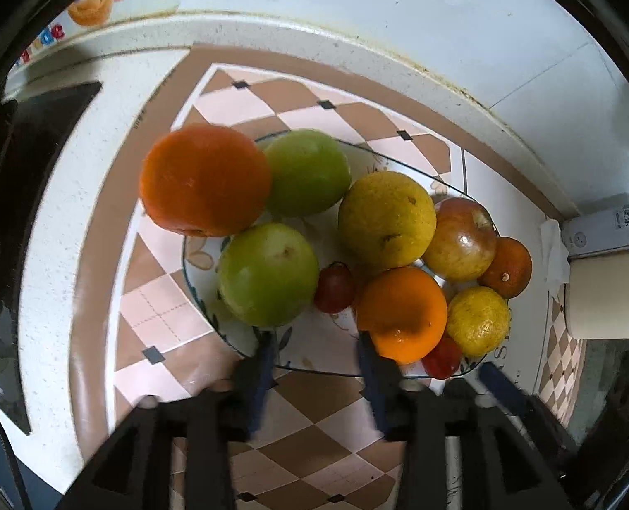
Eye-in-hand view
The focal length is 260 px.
I want to know how far pixel (295, 387) is from the camera. Measure in m. Return JSON. -> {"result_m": 0.161}
I want to know how far pixel (113, 364) is from the camera. Measure in m. Return JSON. -> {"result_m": 0.130}
I want to know how far pixel (142, 103) is from the camera. Measure in m. Return JSON. -> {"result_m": 0.164}
I want to know how far pixel (248, 258) is from the camera. Measure in m. Return JSON. -> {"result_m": 0.105}
I want to know how far pixel (324, 382) is from the camera. Measure in m. Return JSON. -> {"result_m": 0.167}
I want to know how far pixel (472, 201) is from the camera. Measure in m. Return JSON. -> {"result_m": 0.154}
Say the depth of pixel (486, 122). Measure in m. Return JSON. -> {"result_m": 0.222}
